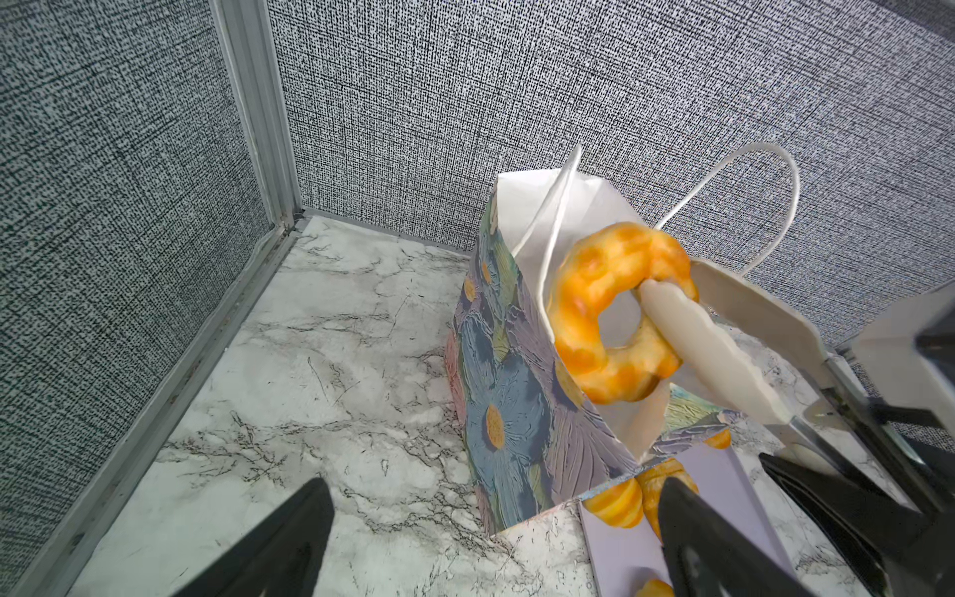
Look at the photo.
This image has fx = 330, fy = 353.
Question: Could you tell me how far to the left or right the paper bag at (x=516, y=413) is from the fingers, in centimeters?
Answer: right 2.2 cm

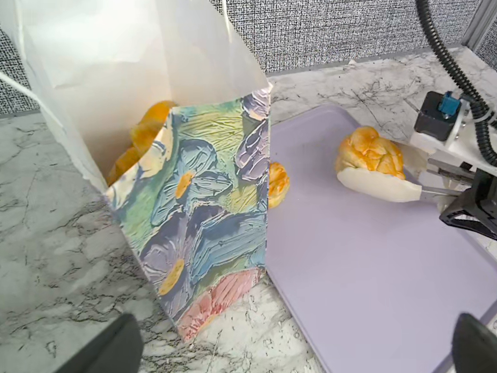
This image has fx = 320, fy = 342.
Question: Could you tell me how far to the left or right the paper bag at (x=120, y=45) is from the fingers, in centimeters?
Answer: left 16.7 cm

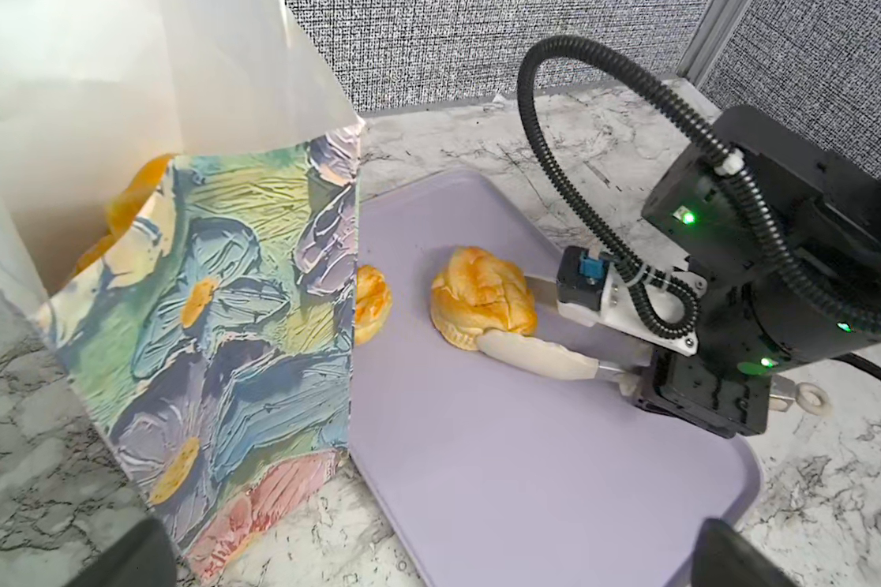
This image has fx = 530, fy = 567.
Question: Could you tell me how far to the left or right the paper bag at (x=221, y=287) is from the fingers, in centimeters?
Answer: left 6.7 cm

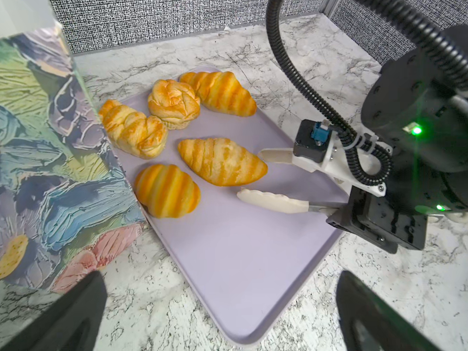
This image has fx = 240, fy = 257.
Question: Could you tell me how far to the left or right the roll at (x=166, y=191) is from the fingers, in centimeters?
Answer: left 6.3 cm

